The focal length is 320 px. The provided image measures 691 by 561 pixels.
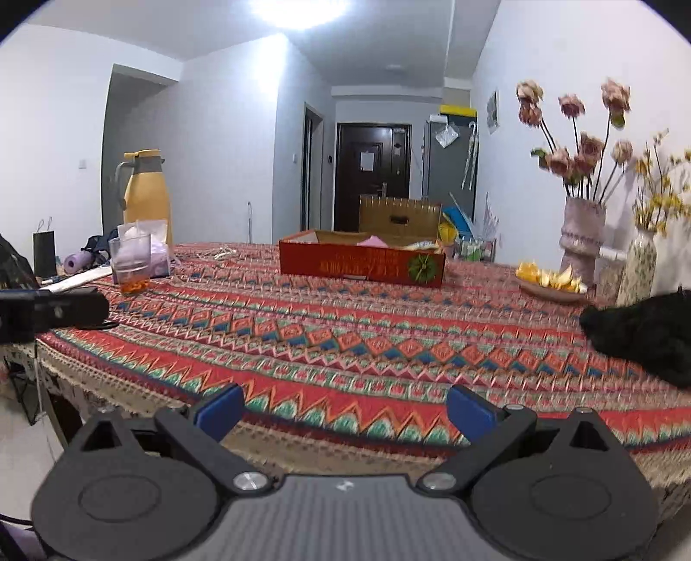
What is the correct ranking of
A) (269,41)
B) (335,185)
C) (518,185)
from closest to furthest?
(518,185), (269,41), (335,185)

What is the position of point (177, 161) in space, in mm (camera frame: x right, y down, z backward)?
(-1916, -1701, -2980)

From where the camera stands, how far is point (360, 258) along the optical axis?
0.601 metres

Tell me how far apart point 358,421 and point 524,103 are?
84.7 cm

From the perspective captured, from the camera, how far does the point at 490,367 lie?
1.029 feet

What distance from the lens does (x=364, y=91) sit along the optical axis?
403.1 centimetres

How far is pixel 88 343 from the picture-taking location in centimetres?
31.3

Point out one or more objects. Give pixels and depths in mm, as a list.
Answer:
- yellow jug (146, 194): 650 mm

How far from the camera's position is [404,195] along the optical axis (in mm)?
4746

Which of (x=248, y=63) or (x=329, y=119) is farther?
(x=329, y=119)

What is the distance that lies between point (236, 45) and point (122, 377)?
3773 mm

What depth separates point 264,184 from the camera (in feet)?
9.544

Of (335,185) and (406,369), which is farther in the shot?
(335,185)

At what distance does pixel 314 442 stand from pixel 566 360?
1.018ft

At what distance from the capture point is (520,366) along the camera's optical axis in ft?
1.029

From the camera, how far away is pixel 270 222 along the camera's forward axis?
3.038 meters

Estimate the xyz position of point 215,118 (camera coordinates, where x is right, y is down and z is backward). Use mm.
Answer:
(-1388, -2036, -2743)

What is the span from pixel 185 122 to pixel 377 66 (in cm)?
248.5
